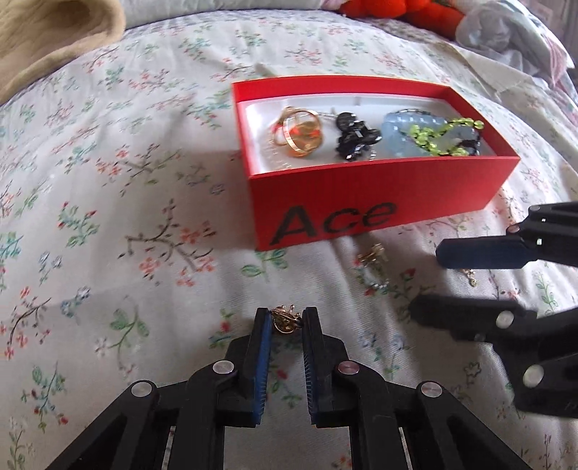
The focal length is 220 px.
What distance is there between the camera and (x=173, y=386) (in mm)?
70

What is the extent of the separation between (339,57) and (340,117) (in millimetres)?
313

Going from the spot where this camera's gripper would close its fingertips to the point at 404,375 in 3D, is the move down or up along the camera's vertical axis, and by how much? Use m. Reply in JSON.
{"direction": "down", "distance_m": 0.032}

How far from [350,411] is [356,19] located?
2.959 feet

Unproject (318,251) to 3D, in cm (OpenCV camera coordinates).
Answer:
(1.6, 0.4, 15.3)

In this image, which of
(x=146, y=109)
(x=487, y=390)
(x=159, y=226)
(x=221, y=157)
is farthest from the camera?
(x=146, y=109)

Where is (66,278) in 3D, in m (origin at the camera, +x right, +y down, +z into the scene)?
(-0.139, 0.021, 0.121)

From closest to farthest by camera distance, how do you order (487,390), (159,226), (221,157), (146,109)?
(487,390)
(159,226)
(221,157)
(146,109)

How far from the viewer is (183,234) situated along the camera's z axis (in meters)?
0.144

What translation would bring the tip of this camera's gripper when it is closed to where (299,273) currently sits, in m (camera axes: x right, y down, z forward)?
(0.005, -0.019, 0.013)

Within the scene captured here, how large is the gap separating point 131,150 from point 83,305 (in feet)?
0.444

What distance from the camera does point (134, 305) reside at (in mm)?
120

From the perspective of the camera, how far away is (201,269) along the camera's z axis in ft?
0.446

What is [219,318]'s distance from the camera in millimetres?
125

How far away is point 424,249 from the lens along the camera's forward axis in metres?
0.148

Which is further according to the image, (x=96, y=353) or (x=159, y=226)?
(x=159, y=226)

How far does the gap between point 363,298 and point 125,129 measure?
25.1cm

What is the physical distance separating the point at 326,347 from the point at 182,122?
209 millimetres

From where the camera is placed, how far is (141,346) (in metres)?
0.111

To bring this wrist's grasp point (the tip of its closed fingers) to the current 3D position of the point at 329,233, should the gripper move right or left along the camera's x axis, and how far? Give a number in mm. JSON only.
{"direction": "right", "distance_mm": 23}

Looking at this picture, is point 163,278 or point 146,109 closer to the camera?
point 163,278

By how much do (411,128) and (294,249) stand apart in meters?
0.106

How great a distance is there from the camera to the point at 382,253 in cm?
15.1

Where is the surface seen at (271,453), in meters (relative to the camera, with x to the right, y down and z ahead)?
(-0.008, 0.092, 0.090)

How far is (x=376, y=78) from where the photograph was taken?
0.526 ft

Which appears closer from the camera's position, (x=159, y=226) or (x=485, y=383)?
(x=485, y=383)

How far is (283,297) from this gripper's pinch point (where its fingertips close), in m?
0.009
